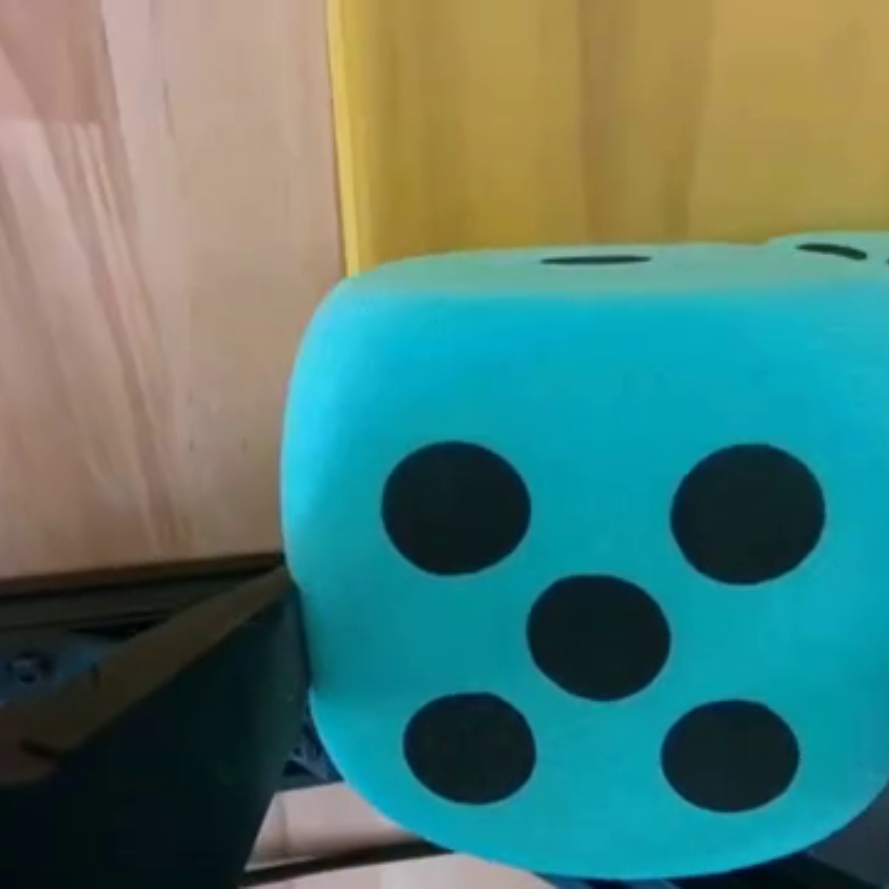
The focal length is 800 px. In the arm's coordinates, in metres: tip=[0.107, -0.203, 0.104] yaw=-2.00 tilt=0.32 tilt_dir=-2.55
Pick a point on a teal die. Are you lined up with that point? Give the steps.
Teal die: pixel (616, 497)
Spot straight below the gripper: (611, 591)
Error right in the picture ~ -0.005 m
Error up in the picture ~ 0.024 m
Picture right, in the arm's axes = (cos(yaw), sin(yaw)) = (cos(-2.00), sin(-2.00)) = (-0.416, -0.909)
Picture up, in the arm's axes = (-sin(yaw), cos(yaw)) = (0.909, -0.416)
Move = error right * picture right + error up * picture up = -0.005 * (-0.416, -0.909) + 0.024 * (0.909, -0.416) = (0.024, -0.005) m
Target = tip + move = (0.107, -0.203) + (0.024, -0.005) = (0.131, -0.208) m
Length of the move = sqrt(0.024**2 + (-0.005)**2) = 0.025 m
Lined up (within 0.02 m)? 0.025 >= 0.02, so no
